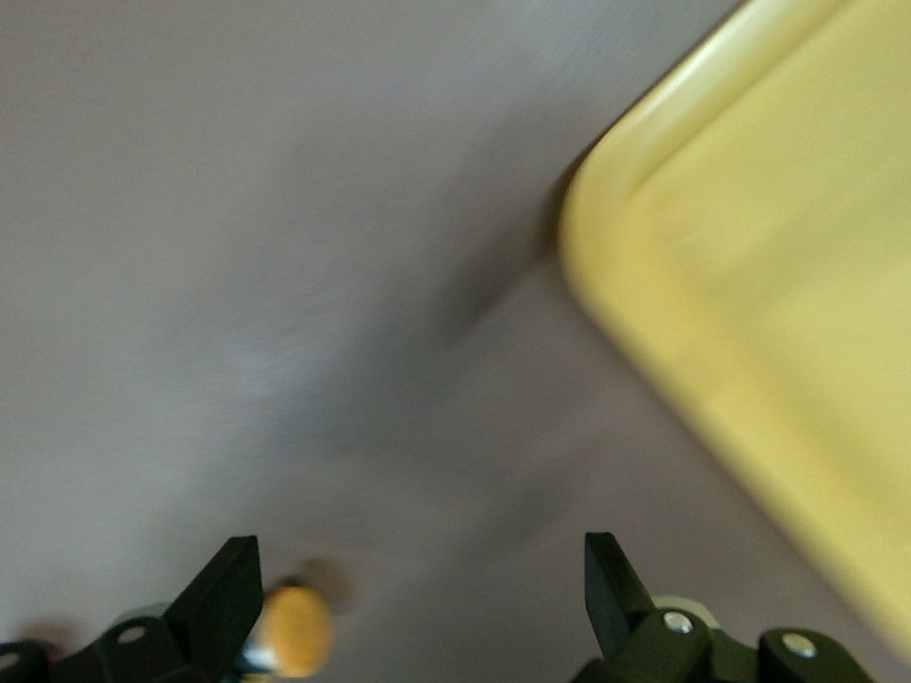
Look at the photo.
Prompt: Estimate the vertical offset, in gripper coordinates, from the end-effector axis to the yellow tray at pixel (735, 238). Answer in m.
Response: Up: 0.093 m.

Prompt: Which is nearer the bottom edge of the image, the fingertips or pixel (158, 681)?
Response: Pixel (158, 681).

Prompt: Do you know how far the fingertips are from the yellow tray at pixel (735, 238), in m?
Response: 0.146 m.

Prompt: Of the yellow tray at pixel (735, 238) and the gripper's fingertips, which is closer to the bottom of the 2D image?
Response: The gripper's fingertips.

